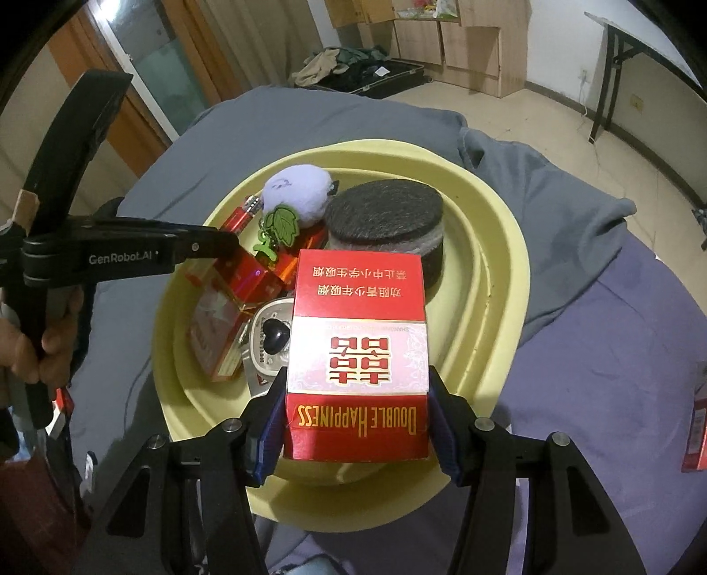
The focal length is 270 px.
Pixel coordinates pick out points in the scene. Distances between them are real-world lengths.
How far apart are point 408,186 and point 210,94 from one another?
161.3 centimetres

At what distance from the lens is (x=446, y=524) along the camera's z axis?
0.375 feet

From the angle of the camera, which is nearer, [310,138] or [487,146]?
[487,146]

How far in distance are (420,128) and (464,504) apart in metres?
0.34

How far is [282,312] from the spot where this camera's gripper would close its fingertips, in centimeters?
6.4

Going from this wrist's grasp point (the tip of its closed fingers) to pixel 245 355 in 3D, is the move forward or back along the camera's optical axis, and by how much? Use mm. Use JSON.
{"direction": "forward", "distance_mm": 34}

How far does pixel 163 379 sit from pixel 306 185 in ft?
0.56

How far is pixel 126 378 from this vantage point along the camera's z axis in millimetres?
215

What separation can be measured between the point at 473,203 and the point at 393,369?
0.397 feet

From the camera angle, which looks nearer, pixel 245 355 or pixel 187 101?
pixel 245 355

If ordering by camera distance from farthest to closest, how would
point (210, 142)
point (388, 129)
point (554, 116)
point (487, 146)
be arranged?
point (554, 116)
point (210, 142)
point (388, 129)
point (487, 146)

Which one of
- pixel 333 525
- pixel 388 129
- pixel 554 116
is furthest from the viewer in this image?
pixel 554 116

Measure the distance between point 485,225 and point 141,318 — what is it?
0.35 metres

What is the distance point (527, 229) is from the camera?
0.524 ft

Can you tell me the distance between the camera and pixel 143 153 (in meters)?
0.88

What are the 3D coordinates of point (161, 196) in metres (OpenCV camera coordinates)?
(-0.342, -0.188, 0.363)

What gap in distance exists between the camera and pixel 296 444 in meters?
0.09

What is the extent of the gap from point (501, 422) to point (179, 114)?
5.886ft

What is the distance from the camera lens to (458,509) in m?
0.12

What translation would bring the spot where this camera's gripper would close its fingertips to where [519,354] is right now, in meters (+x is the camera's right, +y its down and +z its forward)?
(0.099, -0.006, 0.014)

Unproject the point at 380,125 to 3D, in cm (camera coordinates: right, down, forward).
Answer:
(3.0, -21.3, 27.7)

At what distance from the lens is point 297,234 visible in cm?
18.0

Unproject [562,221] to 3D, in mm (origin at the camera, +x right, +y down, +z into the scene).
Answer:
(147, -59, 147)

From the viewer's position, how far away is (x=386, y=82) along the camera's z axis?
1109 mm

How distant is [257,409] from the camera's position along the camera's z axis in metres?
0.09

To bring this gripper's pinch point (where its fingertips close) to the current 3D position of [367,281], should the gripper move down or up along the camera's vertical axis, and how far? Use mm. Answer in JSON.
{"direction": "up", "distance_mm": 46}

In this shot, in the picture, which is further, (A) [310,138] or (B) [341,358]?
(A) [310,138]
